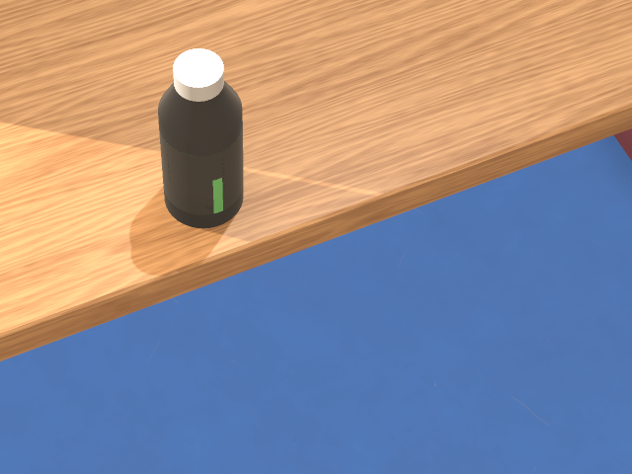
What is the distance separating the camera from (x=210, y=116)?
1.064 metres

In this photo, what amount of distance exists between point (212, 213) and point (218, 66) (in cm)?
11.7

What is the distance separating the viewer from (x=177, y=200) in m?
1.129

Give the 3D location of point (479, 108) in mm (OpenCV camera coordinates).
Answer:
(111, -87, 1207)

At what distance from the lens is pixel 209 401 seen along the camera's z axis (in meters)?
1.855

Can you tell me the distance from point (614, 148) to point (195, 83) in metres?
1.092

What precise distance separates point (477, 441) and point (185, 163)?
826 mm

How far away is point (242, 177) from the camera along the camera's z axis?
1.135 m

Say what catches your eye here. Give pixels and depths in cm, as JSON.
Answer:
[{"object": "bottle", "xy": [201, 142], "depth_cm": 107.1}]

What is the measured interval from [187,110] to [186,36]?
186mm

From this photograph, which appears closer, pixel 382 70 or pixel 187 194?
pixel 187 194

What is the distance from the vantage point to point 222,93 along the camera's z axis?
3.495 ft

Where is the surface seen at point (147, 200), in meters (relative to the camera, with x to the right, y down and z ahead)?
(-0.109, -0.023, 1.156)

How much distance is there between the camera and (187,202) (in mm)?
1125

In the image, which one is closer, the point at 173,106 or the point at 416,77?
the point at 173,106

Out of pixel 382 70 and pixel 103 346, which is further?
pixel 103 346

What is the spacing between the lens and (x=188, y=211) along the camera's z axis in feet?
3.716

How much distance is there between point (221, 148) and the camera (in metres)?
1.082
